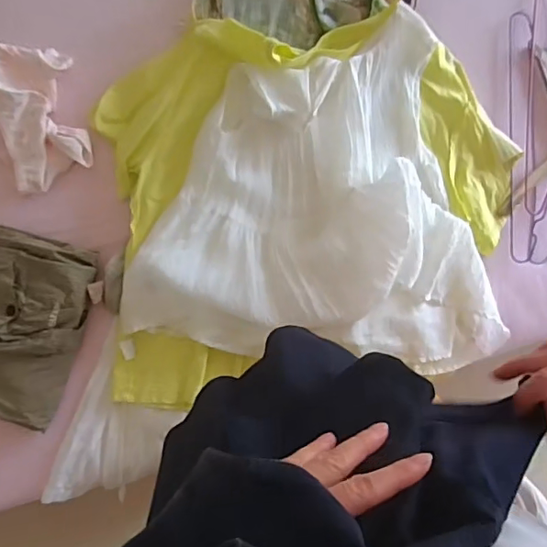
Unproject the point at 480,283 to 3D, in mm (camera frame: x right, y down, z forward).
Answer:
(337, 18, 825)

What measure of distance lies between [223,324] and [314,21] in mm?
485

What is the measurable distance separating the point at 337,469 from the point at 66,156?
72.6 cm

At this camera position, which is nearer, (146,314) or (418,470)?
(418,470)

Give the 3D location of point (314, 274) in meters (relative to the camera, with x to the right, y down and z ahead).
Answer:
(0.065, 0.005, 0.789)

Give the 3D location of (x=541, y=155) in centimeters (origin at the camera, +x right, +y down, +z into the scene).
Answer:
(46.8, -20.1, 89.6)

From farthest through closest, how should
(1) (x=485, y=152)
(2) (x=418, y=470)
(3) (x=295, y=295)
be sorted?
1. (1) (x=485, y=152)
2. (3) (x=295, y=295)
3. (2) (x=418, y=470)

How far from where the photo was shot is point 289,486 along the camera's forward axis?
24.2cm

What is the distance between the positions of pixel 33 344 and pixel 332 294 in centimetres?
45.0

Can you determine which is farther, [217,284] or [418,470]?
[217,284]

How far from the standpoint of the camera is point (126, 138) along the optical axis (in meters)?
0.851

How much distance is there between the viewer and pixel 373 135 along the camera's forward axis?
85.6cm

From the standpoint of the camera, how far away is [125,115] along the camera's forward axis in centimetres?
85.9

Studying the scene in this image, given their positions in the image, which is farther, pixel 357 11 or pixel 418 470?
pixel 357 11

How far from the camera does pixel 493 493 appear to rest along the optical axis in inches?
10.33

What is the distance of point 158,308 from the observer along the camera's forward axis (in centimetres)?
82.8

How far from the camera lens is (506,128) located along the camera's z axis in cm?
90.0

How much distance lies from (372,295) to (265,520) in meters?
0.590

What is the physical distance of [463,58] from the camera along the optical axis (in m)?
0.932

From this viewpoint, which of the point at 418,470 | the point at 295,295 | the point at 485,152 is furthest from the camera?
the point at 485,152

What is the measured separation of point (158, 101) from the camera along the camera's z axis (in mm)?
849

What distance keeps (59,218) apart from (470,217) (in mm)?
684

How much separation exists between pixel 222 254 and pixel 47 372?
1.032ft
